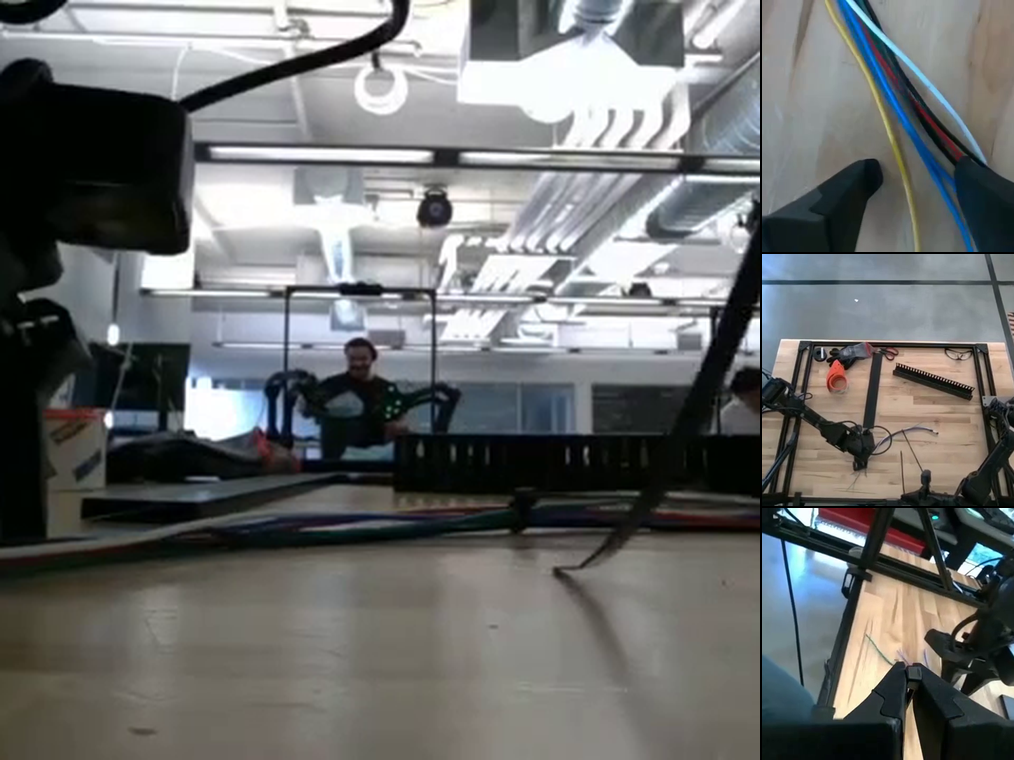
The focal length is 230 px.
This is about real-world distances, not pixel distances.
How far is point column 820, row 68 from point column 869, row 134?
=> about 1.3 inches
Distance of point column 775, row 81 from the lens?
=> about 3.4 inches
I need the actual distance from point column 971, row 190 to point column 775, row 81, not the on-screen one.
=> about 3.3 inches
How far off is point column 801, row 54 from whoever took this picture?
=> about 3.4 inches
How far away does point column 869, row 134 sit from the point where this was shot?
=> about 3.5 inches
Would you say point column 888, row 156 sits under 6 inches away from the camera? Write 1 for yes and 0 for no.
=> 1
